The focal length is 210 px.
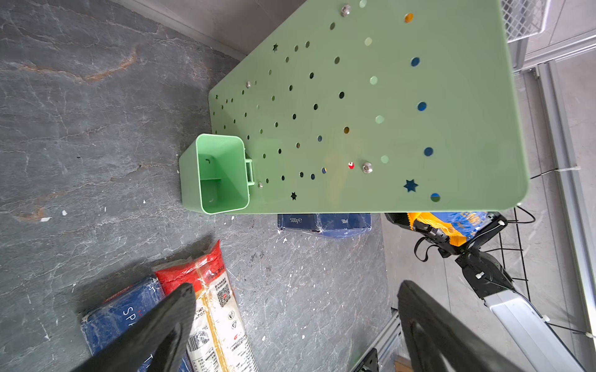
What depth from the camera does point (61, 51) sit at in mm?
243

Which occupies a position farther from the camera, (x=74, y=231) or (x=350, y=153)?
(x=74, y=231)

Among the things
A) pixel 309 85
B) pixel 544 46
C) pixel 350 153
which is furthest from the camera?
pixel 544 46

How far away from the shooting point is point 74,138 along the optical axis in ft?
0.797

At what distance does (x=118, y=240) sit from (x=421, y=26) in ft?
1.223

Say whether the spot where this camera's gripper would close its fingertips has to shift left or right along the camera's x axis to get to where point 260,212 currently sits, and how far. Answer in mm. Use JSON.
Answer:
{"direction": "left", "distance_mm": 49}

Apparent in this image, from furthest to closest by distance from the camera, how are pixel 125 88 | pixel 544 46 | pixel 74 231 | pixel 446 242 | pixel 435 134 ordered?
1. pixel 544 46
2. pixel 446 242
3. pixel 125 88
4. pixel 74 231
5. pixel 435 134

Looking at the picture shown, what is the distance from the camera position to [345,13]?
0.178 meters

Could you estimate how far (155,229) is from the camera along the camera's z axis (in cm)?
28.9

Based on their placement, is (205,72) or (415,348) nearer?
(415,348)

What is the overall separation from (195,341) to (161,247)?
0.127 metres

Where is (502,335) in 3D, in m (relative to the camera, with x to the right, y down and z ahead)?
(0.600, 0.437, 0.612)

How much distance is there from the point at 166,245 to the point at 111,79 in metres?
0.219

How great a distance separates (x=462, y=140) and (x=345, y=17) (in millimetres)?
134

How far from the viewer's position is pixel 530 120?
0.578 m

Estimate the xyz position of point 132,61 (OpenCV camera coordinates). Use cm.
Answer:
(-23.2, -15.0, 29.1)

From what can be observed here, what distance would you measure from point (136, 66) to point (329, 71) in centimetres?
28.3

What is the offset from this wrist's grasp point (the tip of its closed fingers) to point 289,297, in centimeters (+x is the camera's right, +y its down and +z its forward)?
(-1.8, 18.9, 34.6)

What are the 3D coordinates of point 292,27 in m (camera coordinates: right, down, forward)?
(-0.006, -0.148, 0.222)

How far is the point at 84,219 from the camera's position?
24.1 cm

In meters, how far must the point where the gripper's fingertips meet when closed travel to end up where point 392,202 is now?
0.107

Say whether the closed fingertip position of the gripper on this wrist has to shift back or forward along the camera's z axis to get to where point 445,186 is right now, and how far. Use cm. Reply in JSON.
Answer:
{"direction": "forward", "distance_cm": 4.5}

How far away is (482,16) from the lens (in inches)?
4.79

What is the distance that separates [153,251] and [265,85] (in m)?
0.257

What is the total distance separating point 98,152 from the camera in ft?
0.842

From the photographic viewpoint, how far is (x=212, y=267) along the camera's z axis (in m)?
0.307

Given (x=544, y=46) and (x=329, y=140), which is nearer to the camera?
(x=329, y=140)
